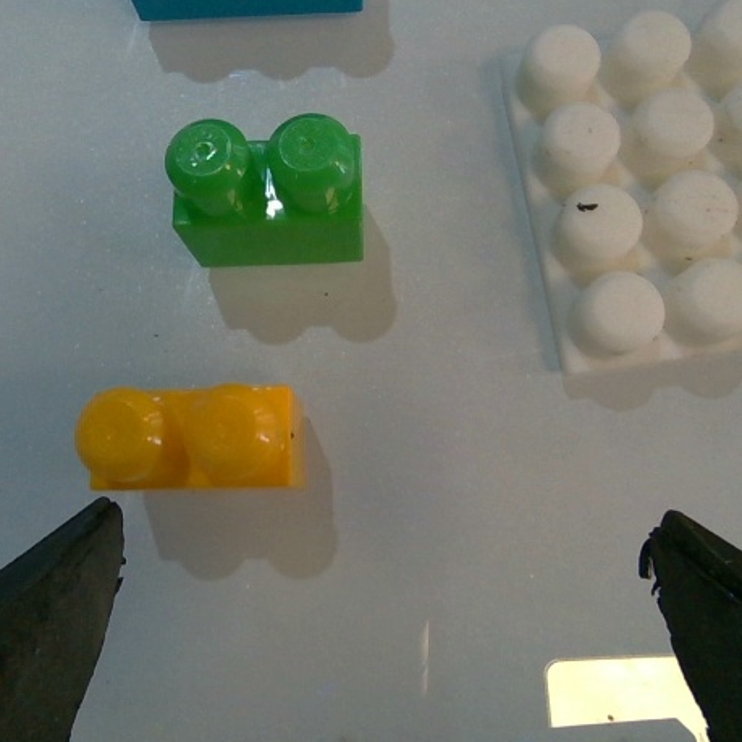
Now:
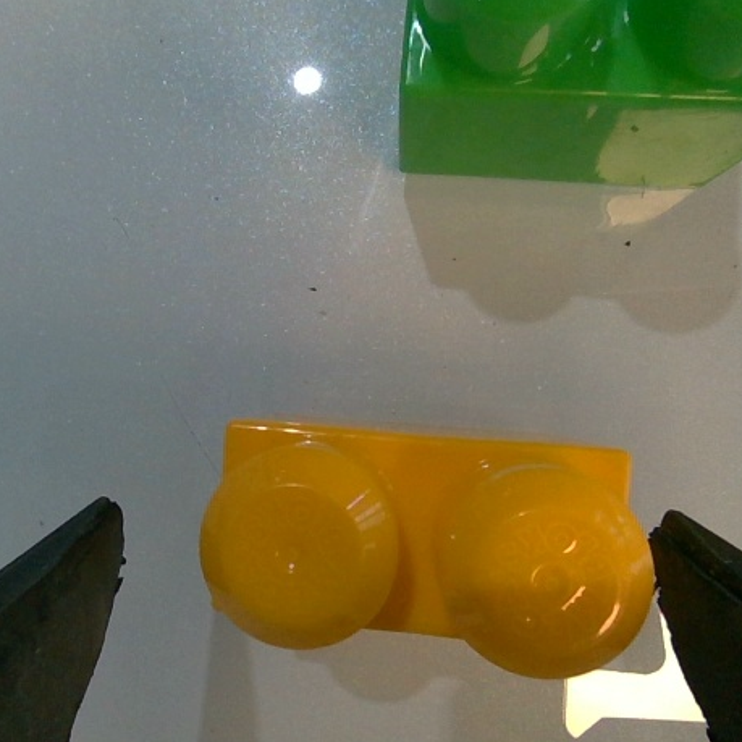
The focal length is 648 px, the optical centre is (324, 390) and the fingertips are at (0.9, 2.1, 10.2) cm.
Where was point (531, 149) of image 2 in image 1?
[257, 248]
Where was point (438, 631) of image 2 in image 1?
[203, 485]
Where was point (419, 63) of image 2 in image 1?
[178, 214]
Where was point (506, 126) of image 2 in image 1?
[235, 238]
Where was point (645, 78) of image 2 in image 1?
[283, 212]
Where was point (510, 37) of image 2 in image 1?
[214, 198]
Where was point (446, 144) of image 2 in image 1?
[211, 252]
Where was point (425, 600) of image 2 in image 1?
[194, 469]
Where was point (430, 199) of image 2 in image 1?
[222, 280]
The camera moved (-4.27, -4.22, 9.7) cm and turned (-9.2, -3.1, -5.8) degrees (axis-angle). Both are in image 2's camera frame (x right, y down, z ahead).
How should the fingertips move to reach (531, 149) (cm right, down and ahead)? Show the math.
In image 1: (257, 248)
Lens distortion: small
With the camera's turn undone = (257, 248) rotated by (9.2, 3.1, 5.8) degrees = (311, 130)
Disparity in x = 311 - 531 = -220 px
Pixels from centre = 311 - 324 = -13 px
Depth = (focal length · move right - pixels from centre · move ahead) / disparity = (648 · (-4.27) - (-13) · 9.7) / (-220) = (-2766.96 - (-126.1)) / (-220) = -2640.86 / (-220) = 12.0 cm
Right of the camera = (x - centre x) · depth / focal length = (531 - 324) · 12.0 / 648 = 3.8 cm
Down from the camera = (y - centre y) · depth / focal length = (149 - 390) · 12.0 / 648 = -4.5 cm
Offset = (right, down, depth) - fingertips = (3.8, -4.5, 12.0) - (0.9, 2.1, 10.2) = (2.9, -6.6, 1.8) cm
Is that point where the fingertips would close? no
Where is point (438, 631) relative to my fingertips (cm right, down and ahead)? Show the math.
In image 1: (203, 485)
Lens distortion: small
With the camera's turn undone = (203, 485) rotated by (9.2, 3.1, 5.8) degrees = (236, 369)
Disparity in y = 369 - 631 = -262 px
Pixels from centre = 369 - 390 = -21 px
Depth = (focal length · move down - pixels from centre · move ahead) / disparity = (648 · (-4.22) - (-21) · 9.7) / (-262) = (-2734.56 - (-203.7)) / (-262) = -2530.86 / (-262) = 9.7 cm
Right of the camera = (x - centre x) · depth / focal length = (438 - 324) · 9.7 / 648 = 1.7 cm
Down from the camera = (y - centre y) · depth / focal length = (631 - 390) · 9.7 / 648 = 3.6 cm
Offset = (right, down, depth) - fingertips = (1.7, 3.6, 9.7) - (0.9, 2.1, 10.2) = (0.8, 1.5, -0.5) cm
Is that point where the fingertips would close? maybe
